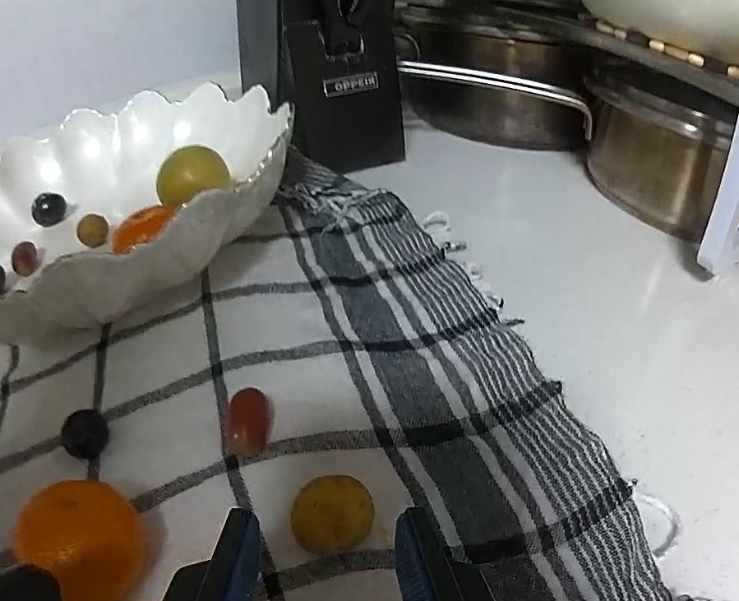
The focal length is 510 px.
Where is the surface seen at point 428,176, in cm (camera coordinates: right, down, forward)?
(4.5, -9.4, 37.2)

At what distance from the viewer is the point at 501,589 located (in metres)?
0.140

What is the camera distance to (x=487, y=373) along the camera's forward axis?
209 millimetres

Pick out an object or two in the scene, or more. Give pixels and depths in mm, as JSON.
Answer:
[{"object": "small yellow fruit", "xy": [333, 513], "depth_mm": 146}, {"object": "red grape", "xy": [248, 431], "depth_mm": 182}, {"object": "black knife block", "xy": [341, 59], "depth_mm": 331}, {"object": "dark berry", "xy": [84, 433], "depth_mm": 179}, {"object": "white scalloped bowl", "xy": [189, 248], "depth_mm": 221}]

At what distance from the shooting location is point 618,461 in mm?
178

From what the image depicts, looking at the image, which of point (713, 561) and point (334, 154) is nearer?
point (713, 561)

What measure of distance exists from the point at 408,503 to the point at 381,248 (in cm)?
16.0

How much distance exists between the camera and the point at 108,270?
19.2 centimetres

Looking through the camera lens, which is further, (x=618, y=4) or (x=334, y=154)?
(x=334, y=154)

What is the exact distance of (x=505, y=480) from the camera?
0.567 ft

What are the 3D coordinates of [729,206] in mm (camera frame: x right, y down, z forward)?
(203, -62, 231)

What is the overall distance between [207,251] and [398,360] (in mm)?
105

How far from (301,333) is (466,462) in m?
0.100

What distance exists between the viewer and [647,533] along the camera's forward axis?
0.149 metres

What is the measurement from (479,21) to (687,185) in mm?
199

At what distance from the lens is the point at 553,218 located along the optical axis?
32.5 cm

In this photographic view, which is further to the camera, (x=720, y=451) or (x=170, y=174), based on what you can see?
(x=170, y=174)

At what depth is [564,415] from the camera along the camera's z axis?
0.186 metres
